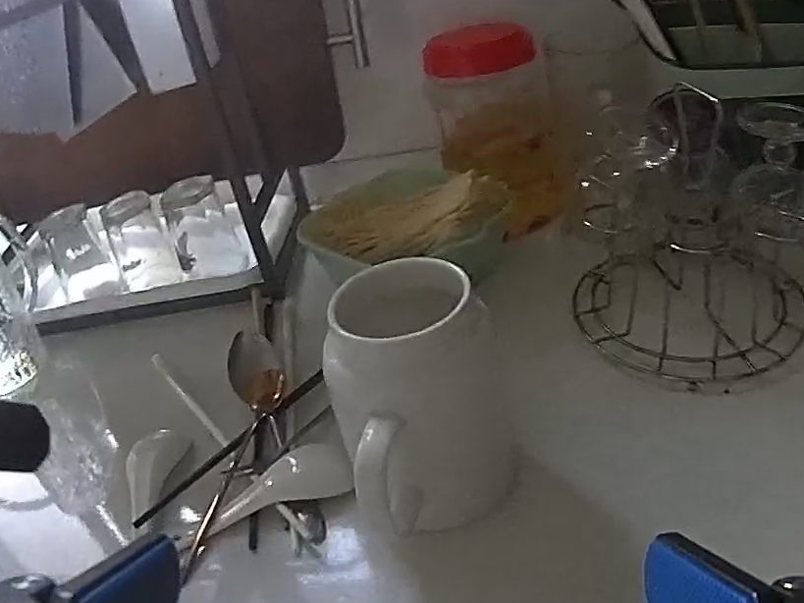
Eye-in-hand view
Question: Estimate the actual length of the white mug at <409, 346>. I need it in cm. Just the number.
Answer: 14

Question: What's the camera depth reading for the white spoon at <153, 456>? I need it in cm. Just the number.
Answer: 44

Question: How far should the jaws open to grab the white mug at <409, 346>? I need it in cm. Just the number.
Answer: 8

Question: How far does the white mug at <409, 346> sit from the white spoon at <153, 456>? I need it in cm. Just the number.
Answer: 22

